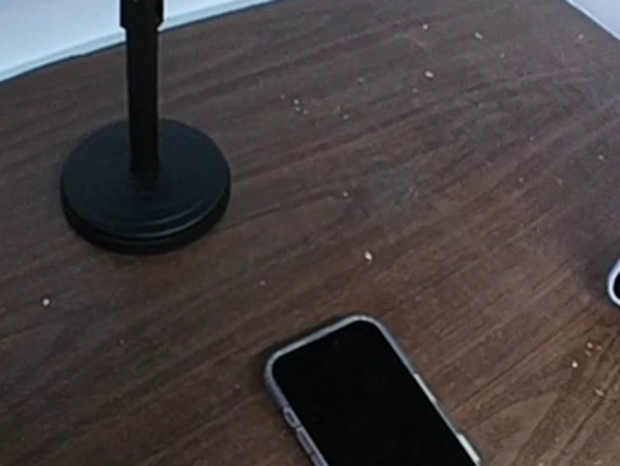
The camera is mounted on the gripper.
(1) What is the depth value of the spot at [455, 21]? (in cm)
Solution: approx. 62.0 cm
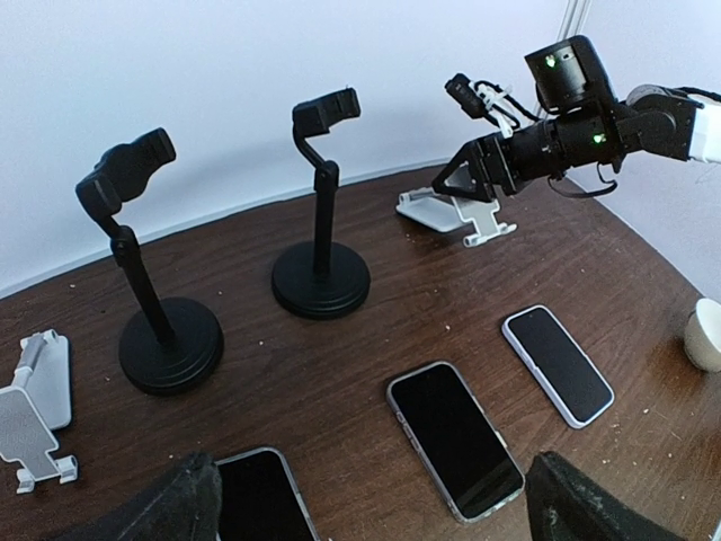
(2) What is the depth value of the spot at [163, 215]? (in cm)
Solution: approx. 47.0 cm
